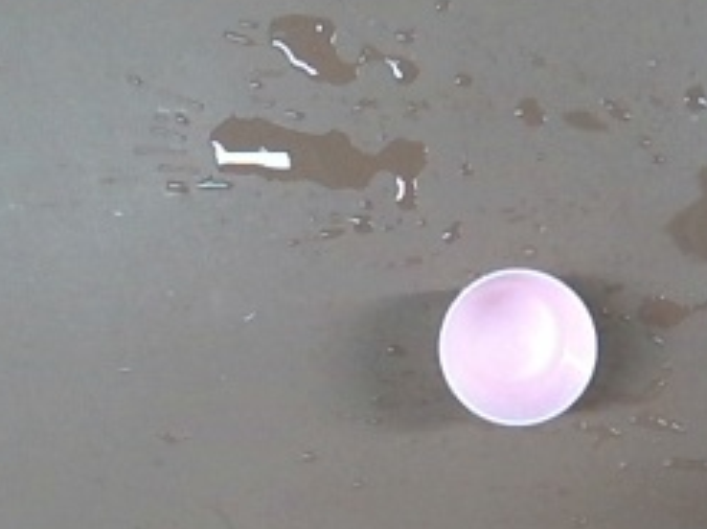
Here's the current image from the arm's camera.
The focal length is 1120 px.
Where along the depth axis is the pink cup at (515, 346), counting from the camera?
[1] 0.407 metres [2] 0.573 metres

[2] 0.573 metres

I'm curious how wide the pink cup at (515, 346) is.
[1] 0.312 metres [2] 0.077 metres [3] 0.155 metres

[2] 0.077 metres

